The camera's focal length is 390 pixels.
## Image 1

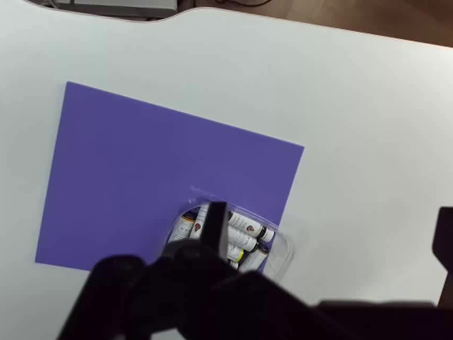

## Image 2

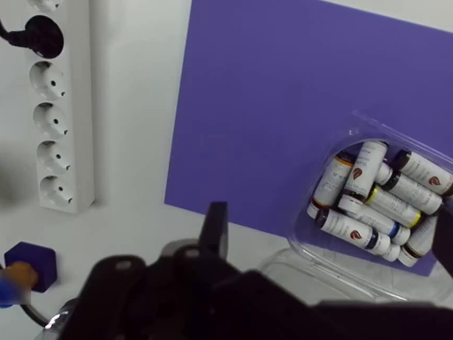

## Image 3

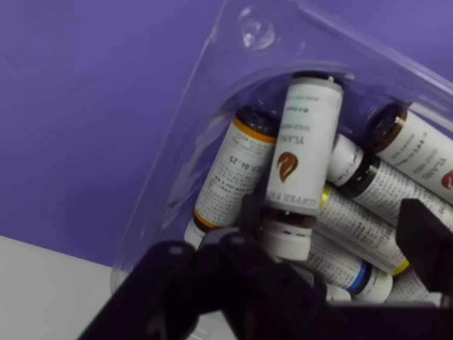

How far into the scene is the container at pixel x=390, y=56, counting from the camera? The container at pixel x=390, y=56 sits 0.170 m from the camera.
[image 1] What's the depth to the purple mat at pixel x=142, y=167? The camera's distance to the purple mat at pixel x=142, y=167 comes out to 0.539 m.
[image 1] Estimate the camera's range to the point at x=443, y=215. The camera is separated from the point at x=443, y=215 by 0.146 m.
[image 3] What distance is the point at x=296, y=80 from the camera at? Seen from the camera, the point at x=296, y=80 lies at a depth of 0.159 m.
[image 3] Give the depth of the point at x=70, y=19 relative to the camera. The distance from the camera to the point at x=70, y=19 is 0.187 m.
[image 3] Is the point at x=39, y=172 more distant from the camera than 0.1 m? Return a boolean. true
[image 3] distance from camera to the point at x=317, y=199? The camera is separated from the point at x=317, y=199 by 0.158 m.
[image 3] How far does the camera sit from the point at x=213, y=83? The camera sees the point at x=213, y=83 at a depth of 0.188 m.
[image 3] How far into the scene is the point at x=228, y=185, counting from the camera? The point at x=228, y=185 lies at roughly 0.177 m from the camera.
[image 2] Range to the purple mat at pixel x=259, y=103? The image puts the purple mat at pixel x=259, y=103 at a depth of 0.403 m.
